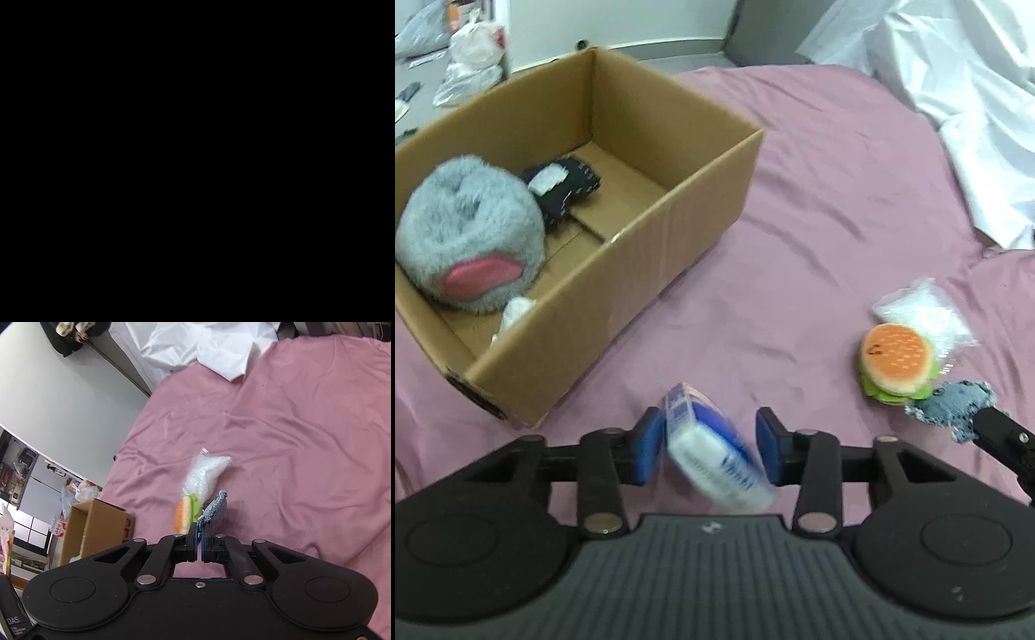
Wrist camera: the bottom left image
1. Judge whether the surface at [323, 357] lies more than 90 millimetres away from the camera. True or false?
True.
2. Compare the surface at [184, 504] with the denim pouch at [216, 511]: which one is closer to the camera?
The denim pouch at [216, 511].
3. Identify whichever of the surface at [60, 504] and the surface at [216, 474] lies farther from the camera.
The surface at [60, 504].
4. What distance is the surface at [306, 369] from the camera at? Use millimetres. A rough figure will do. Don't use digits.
Two hundred thirty millimetres.
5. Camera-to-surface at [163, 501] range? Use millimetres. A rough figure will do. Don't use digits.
Two hundred ninety-nine millimetres.
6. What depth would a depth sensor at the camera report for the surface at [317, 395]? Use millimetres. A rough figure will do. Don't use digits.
Two hundred two millimetres.
